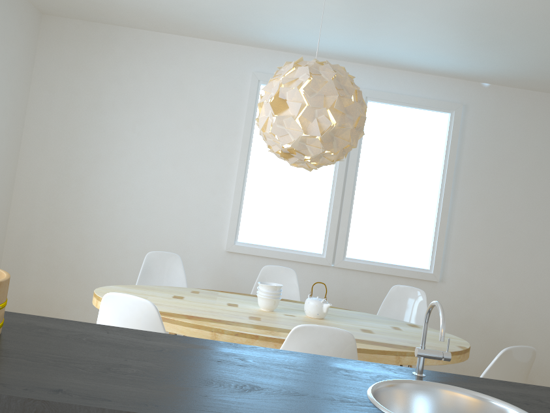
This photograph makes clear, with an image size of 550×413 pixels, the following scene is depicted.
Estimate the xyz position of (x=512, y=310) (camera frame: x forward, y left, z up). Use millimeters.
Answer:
(5168, -2095, -919)

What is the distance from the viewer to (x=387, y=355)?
2.89 m

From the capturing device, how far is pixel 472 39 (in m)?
4.01

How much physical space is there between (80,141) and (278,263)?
2013 mm

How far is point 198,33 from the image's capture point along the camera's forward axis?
4.86 metres

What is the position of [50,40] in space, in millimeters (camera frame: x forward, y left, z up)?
(4942, 1953, 1447)

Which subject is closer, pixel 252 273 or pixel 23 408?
pixel 23 408

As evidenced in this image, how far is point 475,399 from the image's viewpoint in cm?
151

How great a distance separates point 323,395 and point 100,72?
4301mm

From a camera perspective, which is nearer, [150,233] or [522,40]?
[522,40]

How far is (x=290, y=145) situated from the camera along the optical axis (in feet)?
10.2

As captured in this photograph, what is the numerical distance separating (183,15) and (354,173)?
6.39 ft

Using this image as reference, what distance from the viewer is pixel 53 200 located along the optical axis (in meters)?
4.96

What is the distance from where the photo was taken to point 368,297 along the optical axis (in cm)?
510

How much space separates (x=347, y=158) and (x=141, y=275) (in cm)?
208

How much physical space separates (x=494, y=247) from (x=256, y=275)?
2.11 m

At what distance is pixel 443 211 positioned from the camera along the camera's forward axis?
16.7ft

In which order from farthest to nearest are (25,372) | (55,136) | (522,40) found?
(55,136), (522,40), (25,372)

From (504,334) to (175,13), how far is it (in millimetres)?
3900

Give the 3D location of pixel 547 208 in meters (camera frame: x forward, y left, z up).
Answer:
(5.18, -2.43, -0.02)

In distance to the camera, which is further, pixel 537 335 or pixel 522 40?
pixel 537 335

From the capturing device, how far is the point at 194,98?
16.4ft

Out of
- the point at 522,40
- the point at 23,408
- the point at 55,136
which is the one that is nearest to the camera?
the point at 23,408
